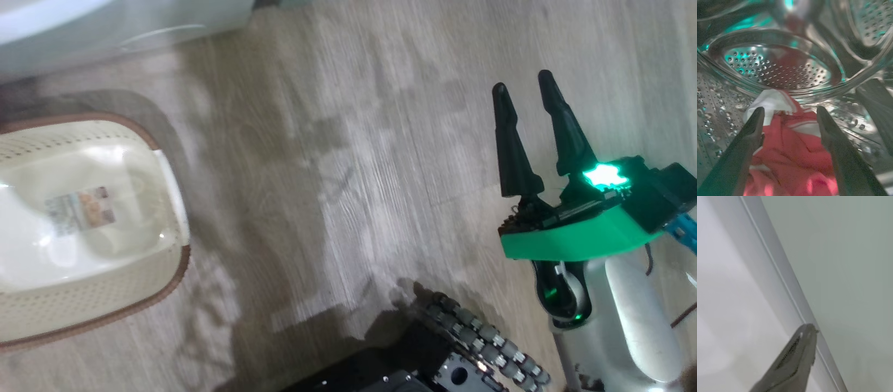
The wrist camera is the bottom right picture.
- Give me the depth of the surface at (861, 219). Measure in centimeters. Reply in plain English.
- Looking through the camera, the surface at (861, 219) is about 22.8 centimeters away.
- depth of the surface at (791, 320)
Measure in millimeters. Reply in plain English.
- The range from the camera to the surface at (791, 320) is 331 millimeters.
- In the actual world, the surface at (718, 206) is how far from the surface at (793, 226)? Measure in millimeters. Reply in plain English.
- The surface at (793, 226) lies at a distance from the surface at (718, 206) of about 61 millimeters.
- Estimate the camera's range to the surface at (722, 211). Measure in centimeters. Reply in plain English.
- The surface at (722, 211) is at a depth of 24.8 centimeters.
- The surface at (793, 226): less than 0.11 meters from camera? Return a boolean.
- False
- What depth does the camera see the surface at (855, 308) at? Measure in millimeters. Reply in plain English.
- The surface at (855, 308) is at a depth of 298 millimeters.
